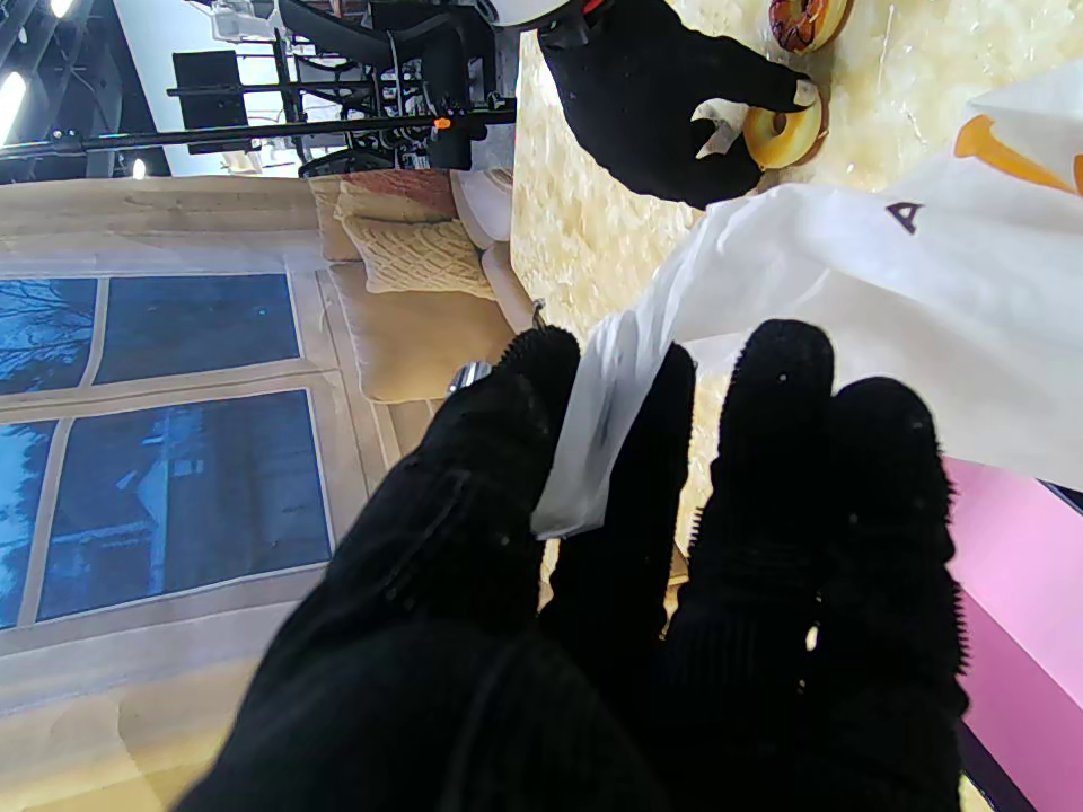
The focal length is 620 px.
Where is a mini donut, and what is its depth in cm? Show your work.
Pixel: (780, 148)
Edge pixels: (746, 140), (821, 131)
Span in the image = sqrt((821 - 746)^2 + (140 - 131)^2) = 76 px
Real span: about 4.2 cm
Distance = focal length * real span / span in the image = 620 * 4.2 / 76 = 34.3 cm
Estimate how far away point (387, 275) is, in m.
0.90
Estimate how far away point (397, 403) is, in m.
0.69
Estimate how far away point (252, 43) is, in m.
3.47
